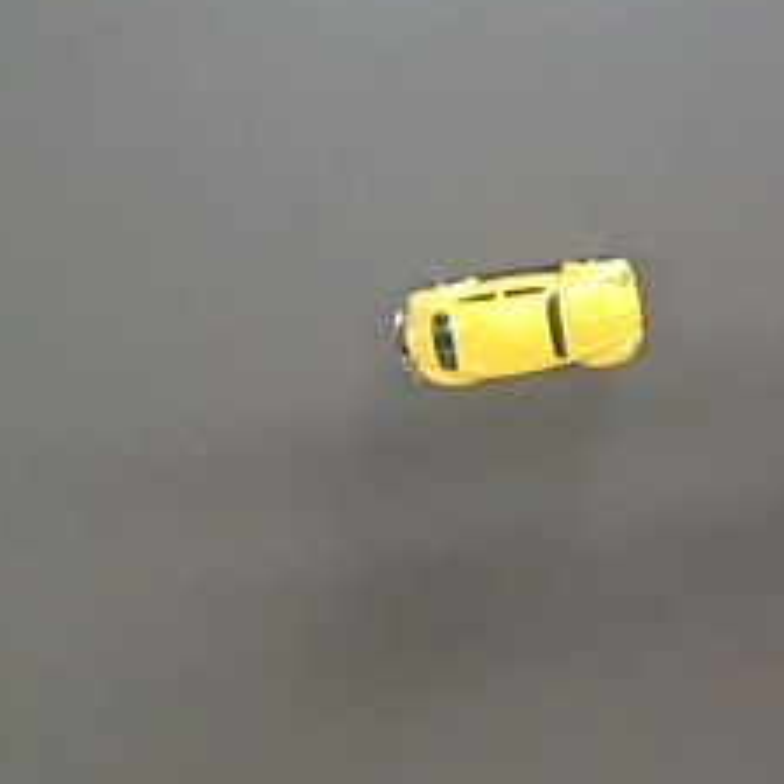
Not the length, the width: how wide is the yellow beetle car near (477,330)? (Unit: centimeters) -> 4.5 centimeters
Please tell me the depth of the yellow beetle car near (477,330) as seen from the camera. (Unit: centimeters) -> 59.1 centimeters
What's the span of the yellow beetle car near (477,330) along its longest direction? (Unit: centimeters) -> 11.0 centimeters
